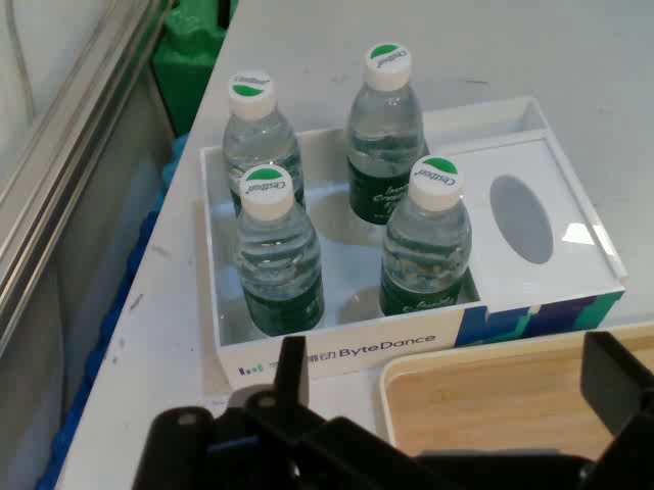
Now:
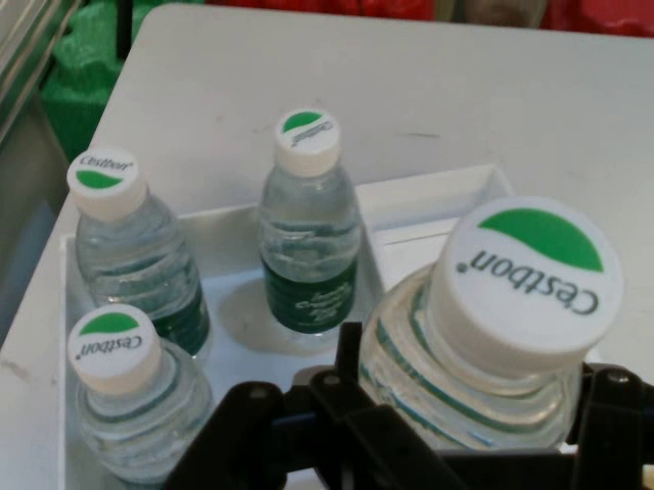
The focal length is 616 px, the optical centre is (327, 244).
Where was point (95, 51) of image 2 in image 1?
[199, 20]
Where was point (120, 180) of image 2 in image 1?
[261, 91]
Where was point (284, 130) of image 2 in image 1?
[372, 56]
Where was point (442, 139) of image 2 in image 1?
[491, 85]
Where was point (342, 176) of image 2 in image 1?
[411, 93]
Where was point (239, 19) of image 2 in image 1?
out of view
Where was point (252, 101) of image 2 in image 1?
[332, 57]
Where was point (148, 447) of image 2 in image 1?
[282, 265]
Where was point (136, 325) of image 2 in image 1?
[281, 175]
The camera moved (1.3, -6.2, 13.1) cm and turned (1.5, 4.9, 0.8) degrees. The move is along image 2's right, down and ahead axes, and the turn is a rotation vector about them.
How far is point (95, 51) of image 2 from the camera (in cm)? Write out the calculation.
Match in image 1: (199, 20)
Lens distortion: small
With the camera's turn undone = (199, 20) rotated by (-1.5, -4.9, -0.8) degrees = (141, 36)
Disparity in x = 141 - 95 = 46 px
Pixels from centre = 141 - 327 = -186 px
Depth = (focal length · move right - pixels from centre · move ahead) / disparity = (616 · 1.3 - (-186) · 13.1) / 46 = (800.8 - (-2436.6)) / 46 = 3237.4 / 46 = 70.4 cm
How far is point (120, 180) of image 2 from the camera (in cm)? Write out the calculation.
Match in image 1: (261, 91)
Lens distortion: small
With the camera's turn undone = (261, 91) rotated by (-1.5, -4.9, -0.8) degrees = (206, 107)
Disparity in x = 206 - 120 = 86 px
Pixels from centre = 206 - 327 = -121 px
Depth = (focal length · move right - pixels from centre · move ahead) / disparity = (616 · 1.3 - (-121) · 13.1) / 86 = (800.8 - (-1585.1)) / 86 = 2385.9 / 86 = 27.7 cm
